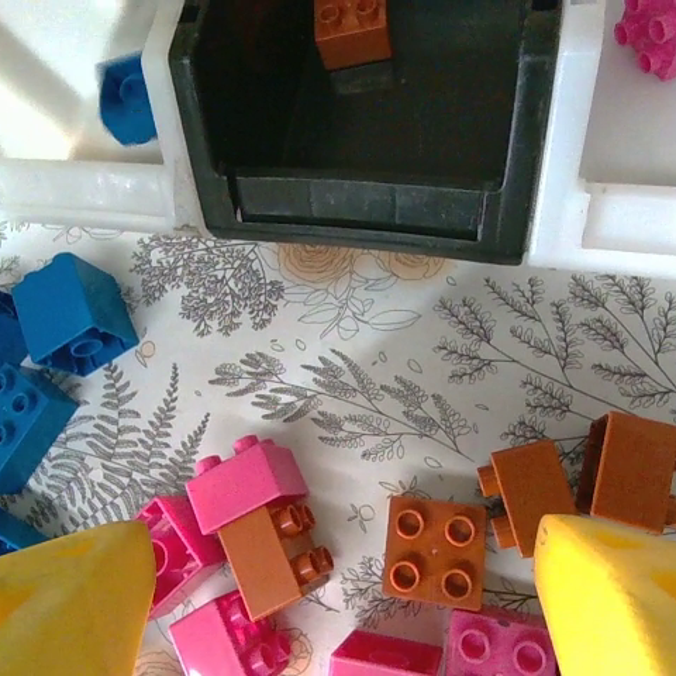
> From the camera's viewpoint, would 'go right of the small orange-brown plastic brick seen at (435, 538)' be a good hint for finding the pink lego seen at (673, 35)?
yes
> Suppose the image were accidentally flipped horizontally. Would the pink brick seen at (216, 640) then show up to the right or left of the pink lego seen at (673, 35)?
right
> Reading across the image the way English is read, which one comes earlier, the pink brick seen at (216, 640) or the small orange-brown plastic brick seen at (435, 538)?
the pink brick
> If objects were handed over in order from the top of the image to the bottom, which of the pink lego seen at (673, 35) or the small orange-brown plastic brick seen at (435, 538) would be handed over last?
the small orange-brown plastic brick
